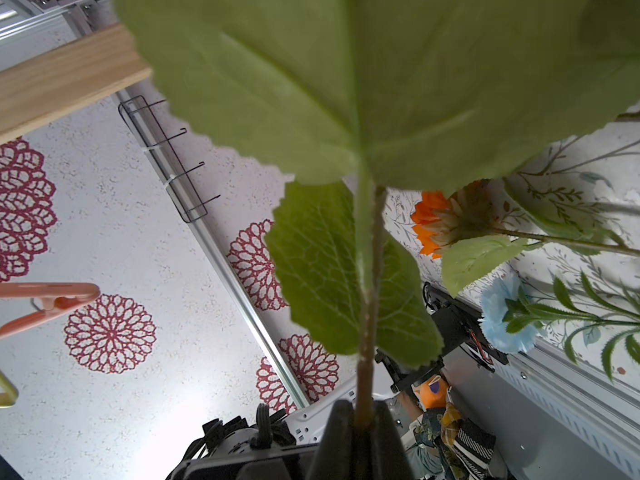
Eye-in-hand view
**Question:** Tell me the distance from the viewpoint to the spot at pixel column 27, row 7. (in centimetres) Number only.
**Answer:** 61.5

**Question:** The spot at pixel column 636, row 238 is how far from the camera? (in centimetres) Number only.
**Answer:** 16.4

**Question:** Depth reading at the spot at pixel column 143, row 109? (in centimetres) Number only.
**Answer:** 67.4

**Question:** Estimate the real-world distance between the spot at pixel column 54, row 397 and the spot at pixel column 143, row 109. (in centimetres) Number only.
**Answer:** 60.2

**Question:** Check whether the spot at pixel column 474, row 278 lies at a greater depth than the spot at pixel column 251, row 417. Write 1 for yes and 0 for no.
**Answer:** 0

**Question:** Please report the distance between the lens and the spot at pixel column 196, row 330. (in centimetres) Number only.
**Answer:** 75.4

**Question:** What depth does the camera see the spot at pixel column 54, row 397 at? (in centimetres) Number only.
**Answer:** 73.2

